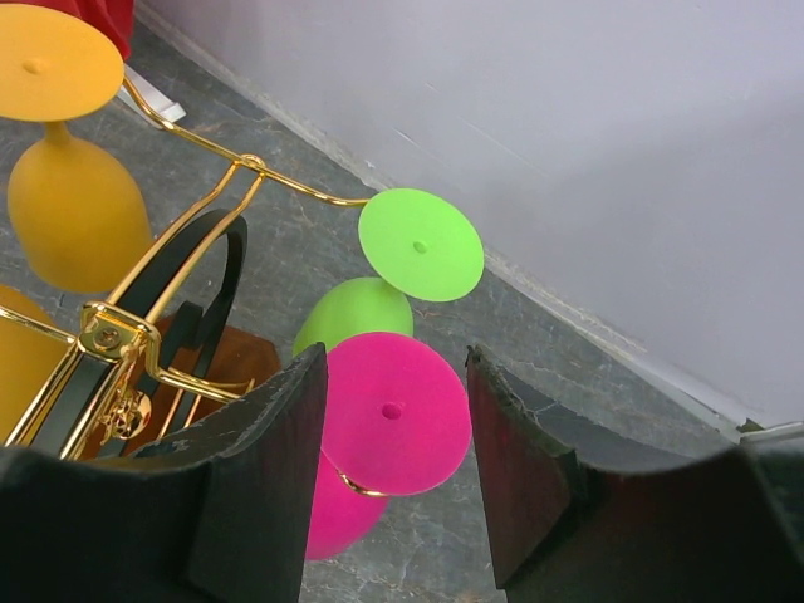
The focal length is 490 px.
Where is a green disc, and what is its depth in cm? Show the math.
Location: (422, 245)
Edge pixels: (373, 197), (467, 292)
Size in the image = √((467 - 373)² + (292 - 197)²) = 134 px
Physical size ≈ 7.4 cm
Depth = focal length × physical size / size in the image = 490 × 7.4 / 134 = 27.1 cm
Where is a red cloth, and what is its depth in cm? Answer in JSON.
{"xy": [116, 19], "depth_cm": 44.9}
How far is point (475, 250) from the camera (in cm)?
28.4
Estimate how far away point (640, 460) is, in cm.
6.5
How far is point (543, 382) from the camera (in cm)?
56.5
